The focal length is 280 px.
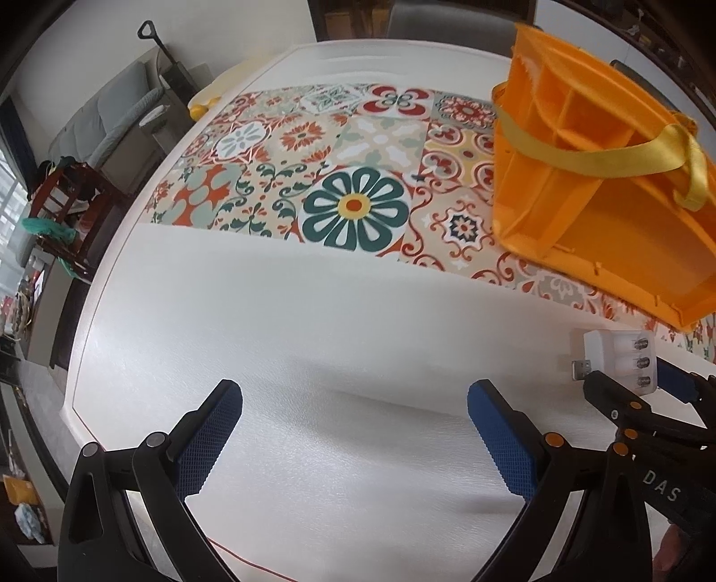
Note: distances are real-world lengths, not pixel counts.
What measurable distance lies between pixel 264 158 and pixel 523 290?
0.933 feet

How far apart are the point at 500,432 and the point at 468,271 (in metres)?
0.134

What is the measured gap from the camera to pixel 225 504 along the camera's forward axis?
0.149 metres

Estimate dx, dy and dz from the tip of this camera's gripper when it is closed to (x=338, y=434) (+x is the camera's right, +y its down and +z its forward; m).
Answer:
(-0.010, 0.048, 0.032)

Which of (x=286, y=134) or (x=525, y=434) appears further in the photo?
(x=286, y=134)

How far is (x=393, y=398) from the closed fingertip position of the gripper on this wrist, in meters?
0.050

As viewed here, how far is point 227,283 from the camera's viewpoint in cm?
21.1

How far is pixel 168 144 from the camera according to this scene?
3.875 ft

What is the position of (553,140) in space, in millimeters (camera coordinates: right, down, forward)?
(97, -81, 90)

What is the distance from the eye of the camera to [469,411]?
107 mm

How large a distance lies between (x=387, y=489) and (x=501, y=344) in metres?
0.123

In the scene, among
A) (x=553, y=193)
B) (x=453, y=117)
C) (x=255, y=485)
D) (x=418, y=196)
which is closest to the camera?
(x=553, y=193)

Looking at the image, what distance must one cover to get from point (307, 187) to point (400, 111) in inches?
6.34

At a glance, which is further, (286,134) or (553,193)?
(286,134)

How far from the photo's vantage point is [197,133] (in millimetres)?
320

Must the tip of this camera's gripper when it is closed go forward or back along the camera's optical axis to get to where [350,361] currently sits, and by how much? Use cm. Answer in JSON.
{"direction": "forward", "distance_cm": 4.7}

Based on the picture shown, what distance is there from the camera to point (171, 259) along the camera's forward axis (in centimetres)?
23.1

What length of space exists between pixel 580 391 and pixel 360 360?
170 mm

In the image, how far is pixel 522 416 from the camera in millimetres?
78

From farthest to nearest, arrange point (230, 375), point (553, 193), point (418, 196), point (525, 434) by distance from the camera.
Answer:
point (418, 196) → point (230, 375) → point (553, 193) → point (525, 434)

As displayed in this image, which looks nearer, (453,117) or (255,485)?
(255,485)

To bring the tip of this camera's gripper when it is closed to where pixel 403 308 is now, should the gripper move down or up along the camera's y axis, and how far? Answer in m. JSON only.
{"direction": "up", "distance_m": 0.032}

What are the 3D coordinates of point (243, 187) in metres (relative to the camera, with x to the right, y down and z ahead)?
(-0.115, -0.120, 0.249)

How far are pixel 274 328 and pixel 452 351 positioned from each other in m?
0.125

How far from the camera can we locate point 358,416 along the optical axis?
165 mm

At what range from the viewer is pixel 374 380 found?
172mm

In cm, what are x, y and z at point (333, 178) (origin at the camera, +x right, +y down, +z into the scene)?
(-2.0, -11.7, 23.6)
